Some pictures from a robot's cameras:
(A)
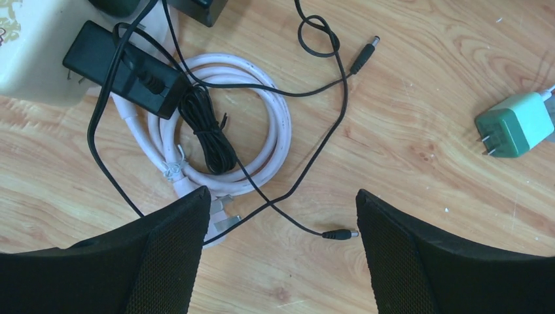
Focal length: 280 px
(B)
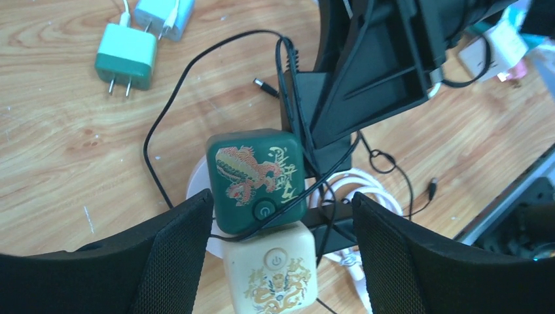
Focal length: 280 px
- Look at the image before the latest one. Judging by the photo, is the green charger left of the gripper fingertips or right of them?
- Right
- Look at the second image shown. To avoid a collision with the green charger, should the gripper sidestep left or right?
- Right
